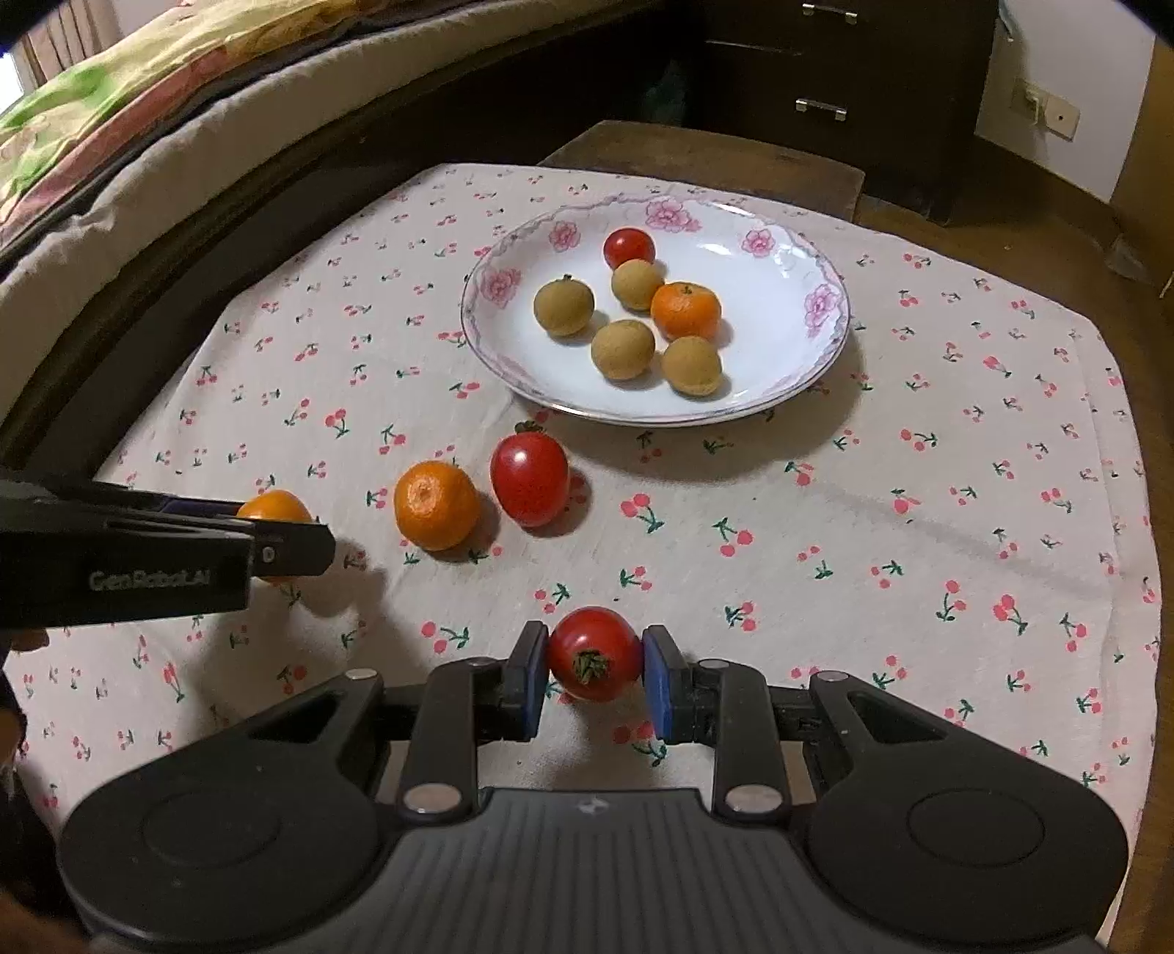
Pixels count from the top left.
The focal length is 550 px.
Measured across, the red tomato comes to 1.0 inches.
From the camera's viewpoint, the closer of the red tomato and the white floral plate is the red tomato.
The dark dresser is at a depth of 26.0 inches.
